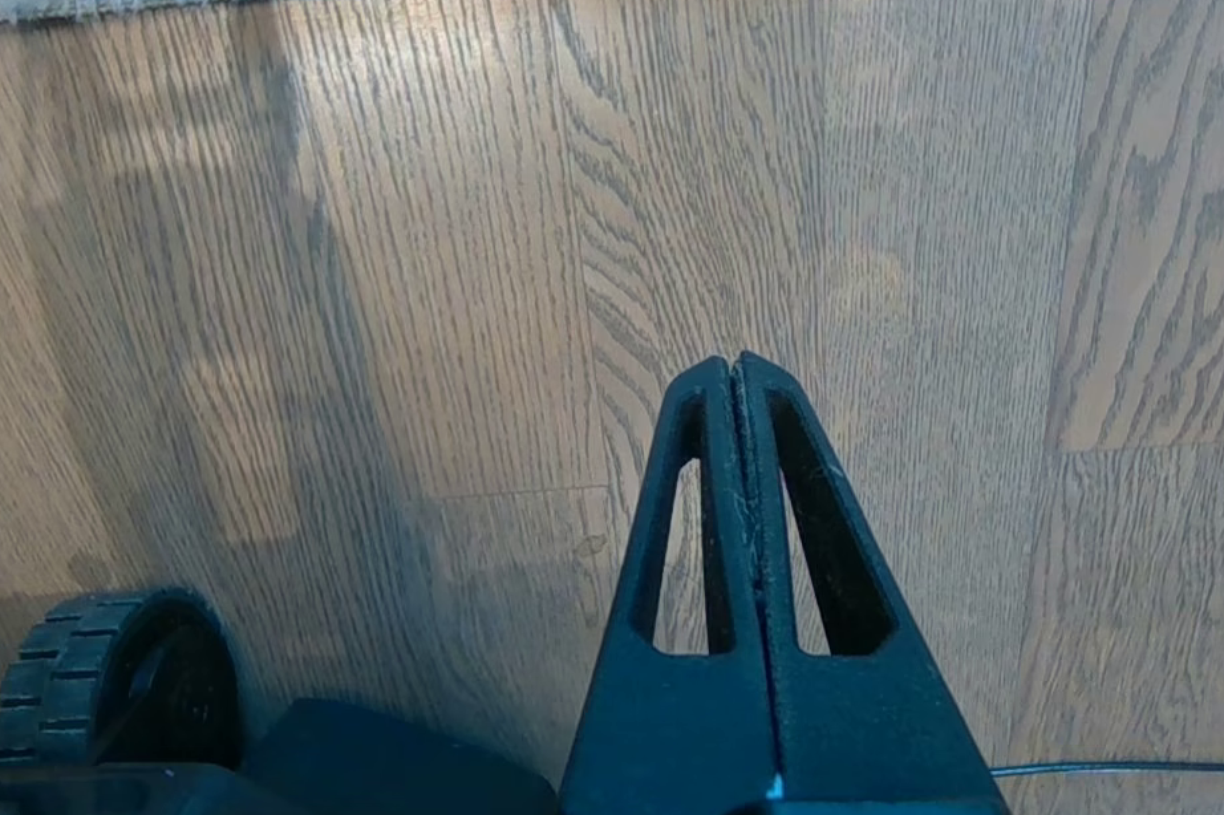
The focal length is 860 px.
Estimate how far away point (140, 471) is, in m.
0.501
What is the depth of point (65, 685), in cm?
42.7
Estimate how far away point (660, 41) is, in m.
0.402
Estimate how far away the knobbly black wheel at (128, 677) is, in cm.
48.4
